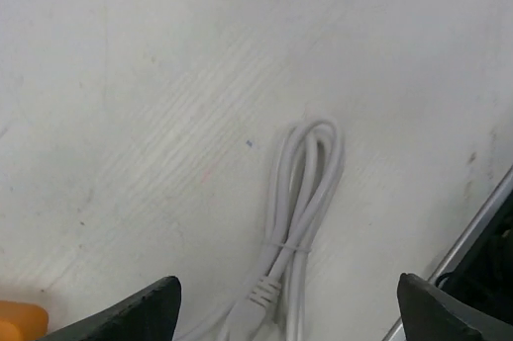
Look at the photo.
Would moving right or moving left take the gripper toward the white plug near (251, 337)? left
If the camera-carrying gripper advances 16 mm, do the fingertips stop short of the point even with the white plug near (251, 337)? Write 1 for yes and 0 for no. 1
